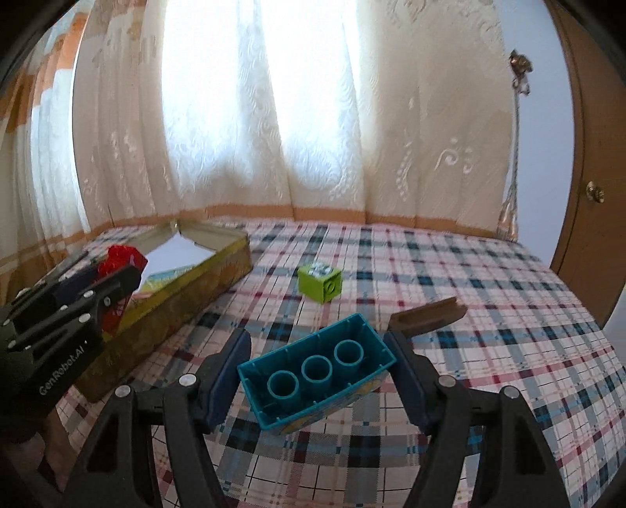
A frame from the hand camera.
teleop here, will the green cube fit between the pads at 2.8 centimetres open?
no
How much distance separates the camera from the green cube? Use centimeters. Round it. Spell it out.
twenty-five centimetres
